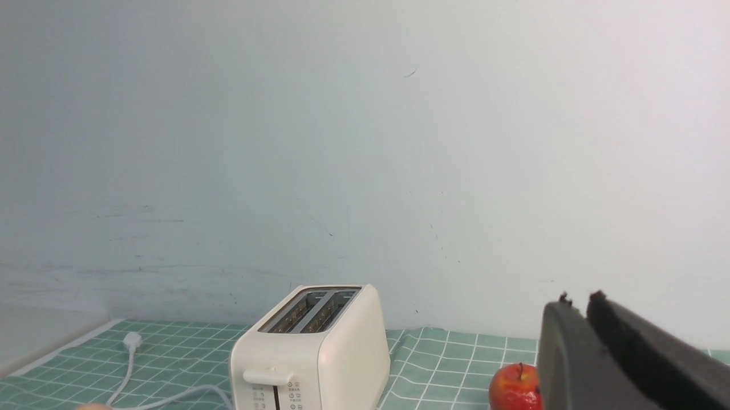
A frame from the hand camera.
Does the spot at [210, 59] lie farther from the camera than the spot at [617, 348]? Write 1 for yes and 0 for no. 1
Checking: how far is the spot at [324, 281] from my camera right now? Answer in mm. Leave out the unit. 988
The spot at [40, 266] vs the spot at [412, 388]: is the first one nearer the camera? Write 1 for yes and 0 for no. 0
What is the direct line distance between the spot at [412, 388] and the spot at [40, 266]? Answer in mm. Leave out the unit. 988
How far away from the viewer does the spot at [701, 239] sit? Answer in mm. Leave out the unit. 754
Give me the range from the camera to the spot at [462, 192]. Answer in mm. Leave out the unit. 852
